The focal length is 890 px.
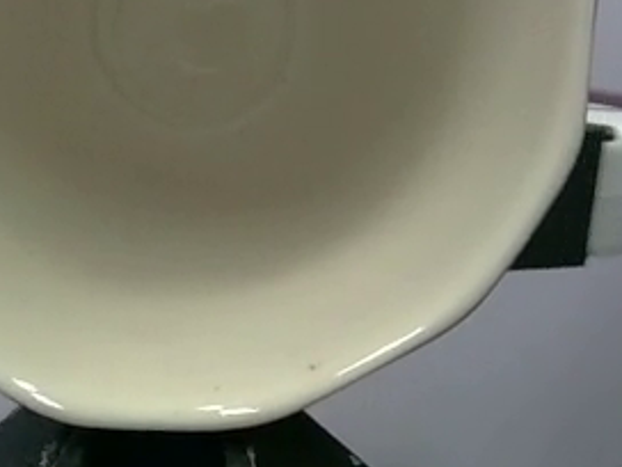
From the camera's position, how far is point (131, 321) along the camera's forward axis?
0.353 ft

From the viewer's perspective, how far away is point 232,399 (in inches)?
3.92

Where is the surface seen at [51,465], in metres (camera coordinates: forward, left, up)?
(0.092, 0.027, -0.025)

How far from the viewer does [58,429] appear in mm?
103

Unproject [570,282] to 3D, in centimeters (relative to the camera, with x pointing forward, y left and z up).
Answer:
(74.7, -20.8, -4.0)

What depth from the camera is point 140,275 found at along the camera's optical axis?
0.371 ft

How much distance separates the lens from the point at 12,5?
0.373ft

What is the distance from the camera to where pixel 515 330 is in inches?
29.97

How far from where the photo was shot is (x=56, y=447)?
0.319 feet

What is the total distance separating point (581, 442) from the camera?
2.570ft

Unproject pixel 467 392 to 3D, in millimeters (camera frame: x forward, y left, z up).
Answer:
(780, -132, -136)

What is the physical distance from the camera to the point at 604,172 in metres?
0.364
